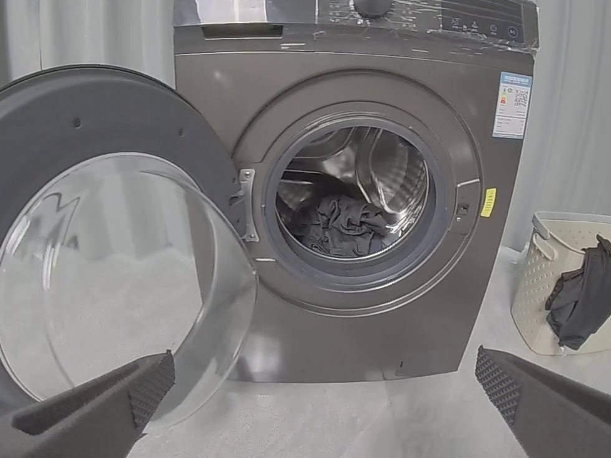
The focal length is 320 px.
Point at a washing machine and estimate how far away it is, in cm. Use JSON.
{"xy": [366, 106], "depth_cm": 50.0}
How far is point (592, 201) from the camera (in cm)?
125.0
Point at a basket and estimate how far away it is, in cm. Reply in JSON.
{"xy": [561, 259], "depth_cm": 68.4}
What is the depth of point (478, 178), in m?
0.544
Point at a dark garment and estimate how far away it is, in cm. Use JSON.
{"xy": [341, 225], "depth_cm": 73.6}
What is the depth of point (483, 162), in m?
0.528
